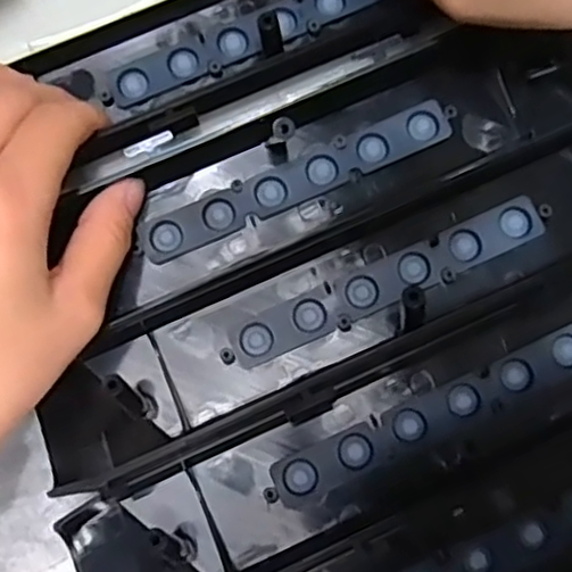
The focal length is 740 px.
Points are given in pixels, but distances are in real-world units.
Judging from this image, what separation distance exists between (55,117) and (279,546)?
166mm

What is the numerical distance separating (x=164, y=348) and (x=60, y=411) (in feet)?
0.142

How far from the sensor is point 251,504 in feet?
0.884

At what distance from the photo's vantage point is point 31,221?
0.221 meters

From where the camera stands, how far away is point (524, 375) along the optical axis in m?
0.275

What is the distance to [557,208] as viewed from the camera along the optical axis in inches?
11.36

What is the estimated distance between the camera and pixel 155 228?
284 mm

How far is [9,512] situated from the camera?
0.890ft

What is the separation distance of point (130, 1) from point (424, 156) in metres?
0.139

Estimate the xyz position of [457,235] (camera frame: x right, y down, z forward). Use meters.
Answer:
(0.066, -0.020, 0.284)

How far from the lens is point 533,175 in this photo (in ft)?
0.958

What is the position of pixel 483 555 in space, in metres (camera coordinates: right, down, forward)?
(0.070, 0.094, 0.264)

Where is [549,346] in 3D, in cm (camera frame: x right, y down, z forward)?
(9.8, 2.2, 27.6)

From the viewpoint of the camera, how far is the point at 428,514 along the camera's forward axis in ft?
0.877

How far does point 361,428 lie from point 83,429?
0.100 m

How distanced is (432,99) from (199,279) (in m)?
0.116

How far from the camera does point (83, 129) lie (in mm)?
252

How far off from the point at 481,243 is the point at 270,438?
0.109m
